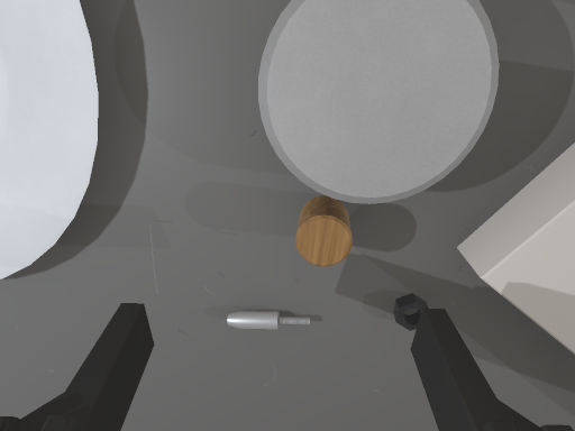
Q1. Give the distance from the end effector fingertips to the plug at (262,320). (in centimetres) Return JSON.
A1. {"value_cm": 7.2}

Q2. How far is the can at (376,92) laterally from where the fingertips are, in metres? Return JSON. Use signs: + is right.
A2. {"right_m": 0.033}

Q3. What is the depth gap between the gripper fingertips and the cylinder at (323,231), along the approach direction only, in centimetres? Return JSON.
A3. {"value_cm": 3.8}

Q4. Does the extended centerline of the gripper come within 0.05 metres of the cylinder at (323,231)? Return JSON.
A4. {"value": true}

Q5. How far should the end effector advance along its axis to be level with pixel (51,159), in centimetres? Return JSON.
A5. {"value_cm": 7.0}

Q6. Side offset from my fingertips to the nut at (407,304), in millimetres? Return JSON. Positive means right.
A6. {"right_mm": 64}

